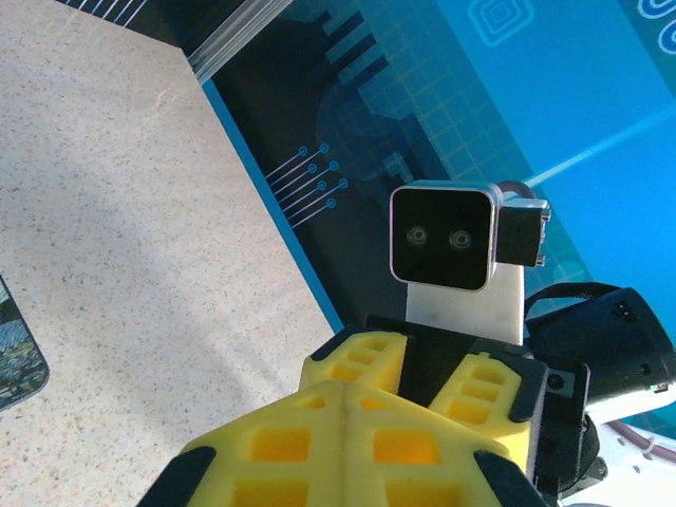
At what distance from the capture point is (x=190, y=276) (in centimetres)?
51.6

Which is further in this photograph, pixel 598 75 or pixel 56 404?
pixel 598 75

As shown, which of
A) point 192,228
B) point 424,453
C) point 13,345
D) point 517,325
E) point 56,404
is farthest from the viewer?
point 192,228

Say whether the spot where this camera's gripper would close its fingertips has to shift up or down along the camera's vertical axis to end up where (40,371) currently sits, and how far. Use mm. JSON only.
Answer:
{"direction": "down", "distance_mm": 43}

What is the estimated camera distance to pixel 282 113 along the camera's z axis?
77.3 cm

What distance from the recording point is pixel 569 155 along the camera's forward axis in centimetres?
60.3

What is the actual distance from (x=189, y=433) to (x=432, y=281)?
13.84 inches

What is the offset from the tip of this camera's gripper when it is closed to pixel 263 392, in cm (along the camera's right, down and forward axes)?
(-9.6, 14.4, 43.1)

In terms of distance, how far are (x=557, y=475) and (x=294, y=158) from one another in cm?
70.2

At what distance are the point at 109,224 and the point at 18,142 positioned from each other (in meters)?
0.11

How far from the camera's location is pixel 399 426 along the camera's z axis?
70mm

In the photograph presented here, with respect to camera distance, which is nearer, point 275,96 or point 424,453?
point 424,453

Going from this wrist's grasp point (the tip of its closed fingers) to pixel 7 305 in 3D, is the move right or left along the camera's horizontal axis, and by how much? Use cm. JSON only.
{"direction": "left", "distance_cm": 21.8}

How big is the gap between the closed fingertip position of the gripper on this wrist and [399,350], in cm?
6.5

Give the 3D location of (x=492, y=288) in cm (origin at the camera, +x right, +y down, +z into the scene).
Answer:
(6.3, 1.5, 16.8)

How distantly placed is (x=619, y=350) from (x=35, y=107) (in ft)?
1.86

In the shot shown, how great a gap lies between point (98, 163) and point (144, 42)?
30.6 cm

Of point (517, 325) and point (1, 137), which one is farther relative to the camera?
point (1, 137)

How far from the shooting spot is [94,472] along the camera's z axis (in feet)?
1.08

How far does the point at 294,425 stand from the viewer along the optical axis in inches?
2.77

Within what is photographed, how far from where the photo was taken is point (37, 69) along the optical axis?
467 mm

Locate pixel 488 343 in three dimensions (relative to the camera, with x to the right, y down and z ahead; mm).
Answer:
(58, 35, 159)

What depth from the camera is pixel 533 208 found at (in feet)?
0.51

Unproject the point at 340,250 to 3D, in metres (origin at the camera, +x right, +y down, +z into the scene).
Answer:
(0.005, -0.004, 0.771)

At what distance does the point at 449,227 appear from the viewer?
0.17 metres

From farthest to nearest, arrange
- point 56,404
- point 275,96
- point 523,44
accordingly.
1. point 275,96
2. point 523,44
3. point 56,404

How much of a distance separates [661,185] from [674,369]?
0.50 meters
